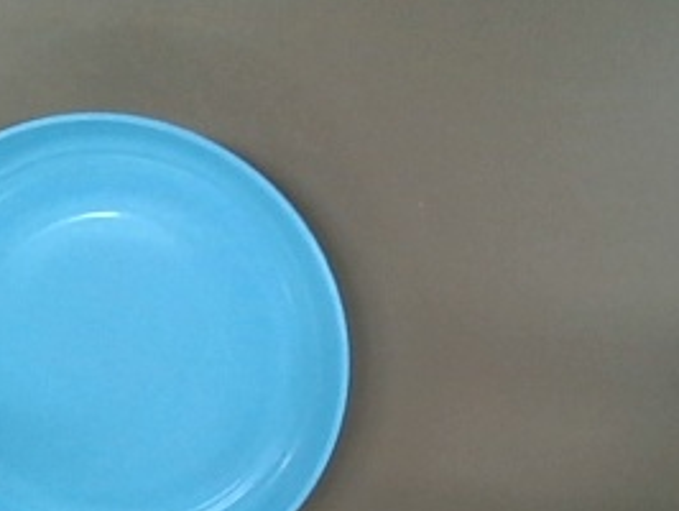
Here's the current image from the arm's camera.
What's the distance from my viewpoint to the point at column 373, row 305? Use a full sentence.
Seen from the camera, the point at column 373, row 305 lies at a depth of 0.416 m.
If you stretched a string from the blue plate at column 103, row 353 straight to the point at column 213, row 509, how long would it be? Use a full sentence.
The blue plate at column 103, row 353 and the point at column 213, row 509 are 0.081 m apart.
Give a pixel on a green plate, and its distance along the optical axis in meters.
I can't spot any green plate.
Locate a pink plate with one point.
No pink plate in view, so I can't say.
